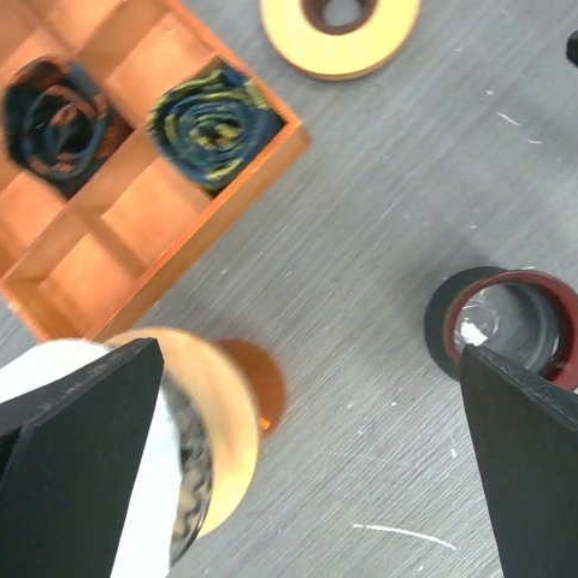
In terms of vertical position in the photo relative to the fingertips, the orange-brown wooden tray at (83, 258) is further up.
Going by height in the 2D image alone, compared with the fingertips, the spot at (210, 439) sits lower.
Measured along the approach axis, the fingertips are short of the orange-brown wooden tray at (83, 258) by 22.6 centimeters.
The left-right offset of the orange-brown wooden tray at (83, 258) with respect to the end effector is 19.6 centimeters left.
